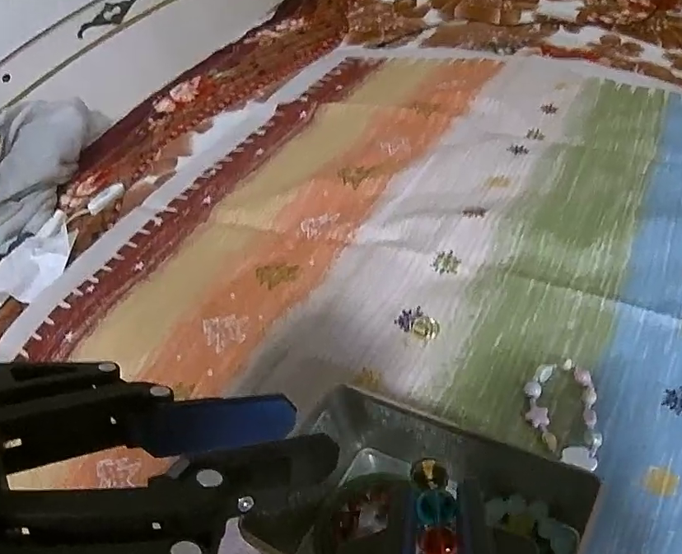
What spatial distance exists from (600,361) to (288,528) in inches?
8.55

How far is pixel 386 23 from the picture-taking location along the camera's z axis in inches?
33.71

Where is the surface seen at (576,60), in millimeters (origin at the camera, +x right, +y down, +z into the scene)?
(310, -324, 620)

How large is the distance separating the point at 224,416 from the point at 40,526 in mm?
79

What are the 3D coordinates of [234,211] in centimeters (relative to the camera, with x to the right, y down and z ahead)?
(-11.2, -7.0, 52.1)

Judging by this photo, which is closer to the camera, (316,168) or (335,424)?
(335,424)

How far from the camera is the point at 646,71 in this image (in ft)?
1.887

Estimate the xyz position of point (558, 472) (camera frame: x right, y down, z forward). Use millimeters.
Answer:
(92, 83, 191)

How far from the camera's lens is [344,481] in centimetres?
27.5

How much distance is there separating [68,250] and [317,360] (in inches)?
14.61

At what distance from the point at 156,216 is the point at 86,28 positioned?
58.5 cm

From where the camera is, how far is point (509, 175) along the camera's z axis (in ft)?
1.473

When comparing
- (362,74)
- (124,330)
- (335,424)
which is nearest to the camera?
(335,424)

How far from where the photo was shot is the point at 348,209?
0.466m

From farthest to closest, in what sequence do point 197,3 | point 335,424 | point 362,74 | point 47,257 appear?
point 197,3 → point 362,74 → point 47,257 → point 335,424

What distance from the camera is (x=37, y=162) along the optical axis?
0.628m

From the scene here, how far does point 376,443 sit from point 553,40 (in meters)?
0.697

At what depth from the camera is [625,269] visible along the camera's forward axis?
33.7 cm

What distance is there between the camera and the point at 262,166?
575 mm

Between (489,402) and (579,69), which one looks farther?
(579,69)

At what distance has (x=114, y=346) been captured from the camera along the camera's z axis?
413mm

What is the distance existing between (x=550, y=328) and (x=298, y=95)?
1.755ft

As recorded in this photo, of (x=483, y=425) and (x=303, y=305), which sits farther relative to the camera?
(x=303, y=305)
